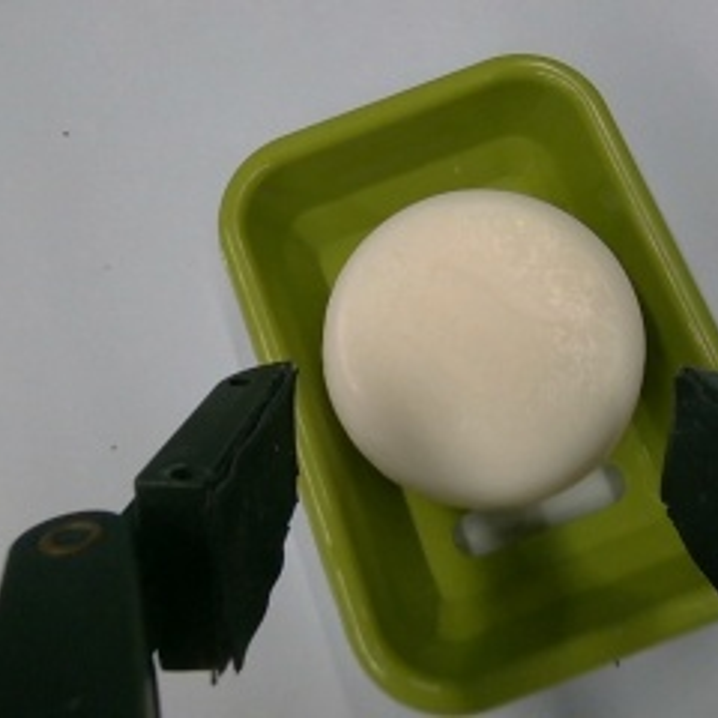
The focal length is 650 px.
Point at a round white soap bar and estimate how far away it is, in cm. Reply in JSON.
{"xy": [483, 339], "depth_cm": 12.3}
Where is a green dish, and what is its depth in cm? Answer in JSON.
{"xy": [474, 629], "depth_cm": 14.1}
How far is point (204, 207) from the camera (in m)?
0.187
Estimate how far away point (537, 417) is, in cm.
12.0
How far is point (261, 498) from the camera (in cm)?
8.1
